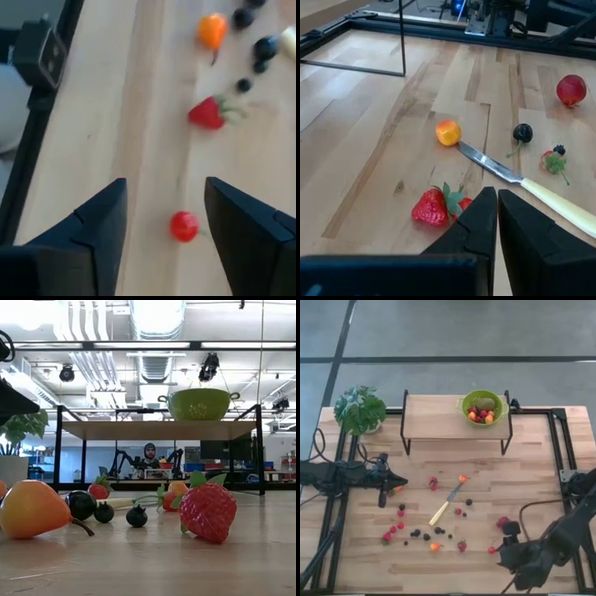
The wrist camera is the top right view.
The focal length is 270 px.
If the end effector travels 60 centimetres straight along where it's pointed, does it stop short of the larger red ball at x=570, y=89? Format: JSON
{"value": false}
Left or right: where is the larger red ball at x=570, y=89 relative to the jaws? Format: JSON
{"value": "right"}
